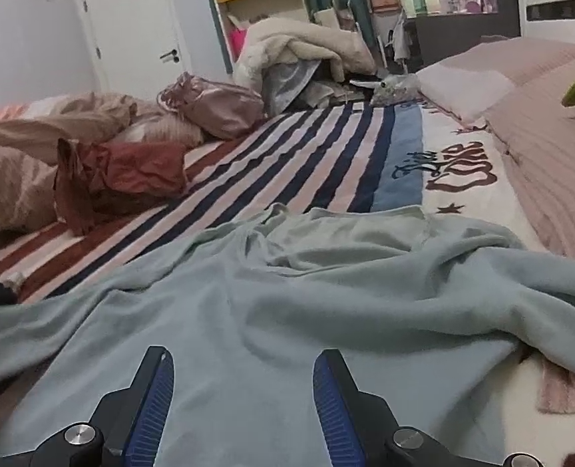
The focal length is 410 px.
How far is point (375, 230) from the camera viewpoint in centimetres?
41.4

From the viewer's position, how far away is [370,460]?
0.226ft

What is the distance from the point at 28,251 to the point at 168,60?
3.010m

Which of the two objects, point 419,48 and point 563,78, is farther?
point 419,48

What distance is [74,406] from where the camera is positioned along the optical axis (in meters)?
0.252

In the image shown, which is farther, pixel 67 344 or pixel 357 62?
pixel 357 62

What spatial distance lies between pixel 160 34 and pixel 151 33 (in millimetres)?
86

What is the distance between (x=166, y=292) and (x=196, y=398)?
155 millimetres

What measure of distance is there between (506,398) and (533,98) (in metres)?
0.539

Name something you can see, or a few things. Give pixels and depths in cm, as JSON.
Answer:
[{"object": "red garment", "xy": [122, 169], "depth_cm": 72.1}, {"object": "pale blue garment", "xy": [280, 308], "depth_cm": 29.4}]

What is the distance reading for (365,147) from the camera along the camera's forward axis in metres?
0.796

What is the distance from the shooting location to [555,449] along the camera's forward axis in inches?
6.18

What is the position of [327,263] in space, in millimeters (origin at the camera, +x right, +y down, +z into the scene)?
(38, 28, 381)

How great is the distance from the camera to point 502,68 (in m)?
0.802

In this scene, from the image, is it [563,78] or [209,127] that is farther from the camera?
[209,127]

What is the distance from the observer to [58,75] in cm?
292.9

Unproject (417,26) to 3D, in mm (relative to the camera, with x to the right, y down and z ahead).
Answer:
(499, -766, 1330)

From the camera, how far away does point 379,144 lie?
801 millimetres
